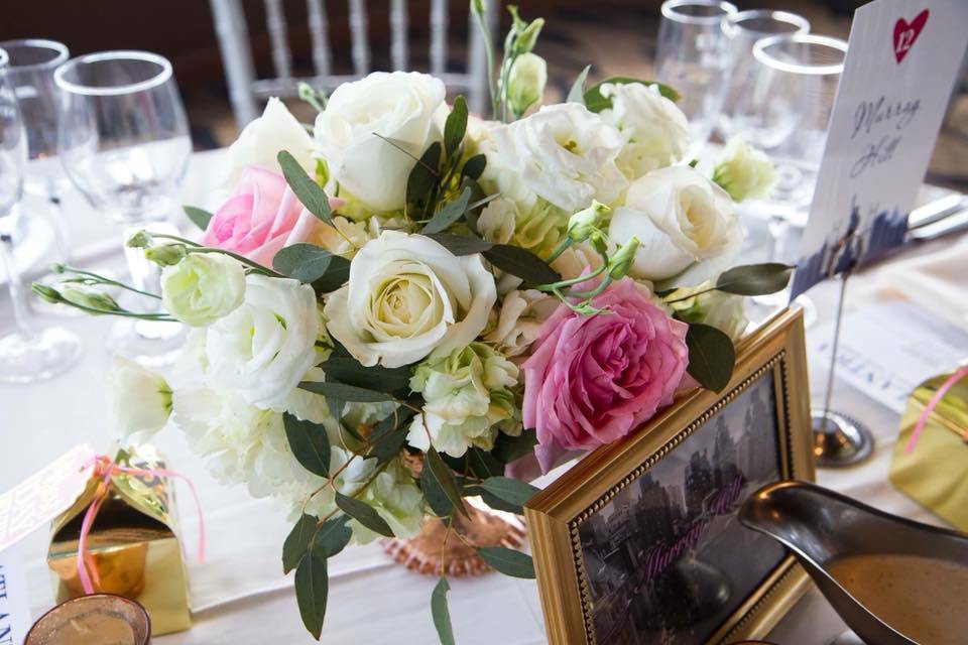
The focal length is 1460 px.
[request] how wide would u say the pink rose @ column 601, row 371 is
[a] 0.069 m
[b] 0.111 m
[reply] [a]
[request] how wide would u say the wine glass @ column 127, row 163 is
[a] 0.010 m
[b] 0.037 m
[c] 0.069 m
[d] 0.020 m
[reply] [c]
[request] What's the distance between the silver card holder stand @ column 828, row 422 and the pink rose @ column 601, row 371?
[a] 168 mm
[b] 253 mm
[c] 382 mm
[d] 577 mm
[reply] [b]
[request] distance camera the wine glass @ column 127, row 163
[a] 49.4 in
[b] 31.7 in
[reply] [b]
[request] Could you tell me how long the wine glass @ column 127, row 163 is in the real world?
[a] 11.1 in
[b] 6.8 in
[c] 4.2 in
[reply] [b]
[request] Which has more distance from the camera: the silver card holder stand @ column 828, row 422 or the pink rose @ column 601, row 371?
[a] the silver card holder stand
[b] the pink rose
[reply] [a]
